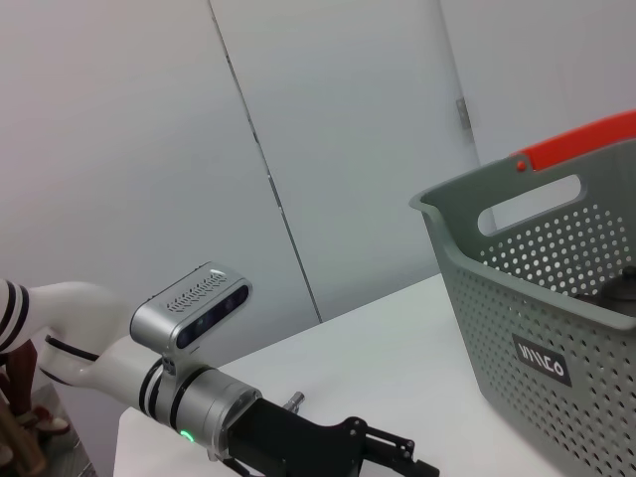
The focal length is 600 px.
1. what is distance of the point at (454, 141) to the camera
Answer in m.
The point at (454, 141) sits about 0.893 m away.
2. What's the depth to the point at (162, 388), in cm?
That's 48.0 cm.
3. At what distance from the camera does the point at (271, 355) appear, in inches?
I'd say 31.2 in.
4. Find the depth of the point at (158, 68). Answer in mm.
It's about 815 mm away.
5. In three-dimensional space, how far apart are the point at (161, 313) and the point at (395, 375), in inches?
It's about 11.4 in.
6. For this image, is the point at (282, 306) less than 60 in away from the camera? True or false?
True.
